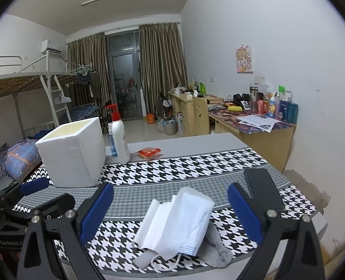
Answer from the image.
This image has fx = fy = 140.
Q1. Depth estimate for the foam box at pixel column 74, row 154, please. [metres]
A1. 0.304 m.

Q2. Depth estimate for the face mask at pixel column 182, row 222, please. [metres]
A2. 0.178 m.

Q3. Depth estimate for pixel column 208, row 126, please. [metres]
A3. 1.140 m.

Q4. Depth estimate for pixel column 155, row 228, please. [metres]
A4. 0.206 m.

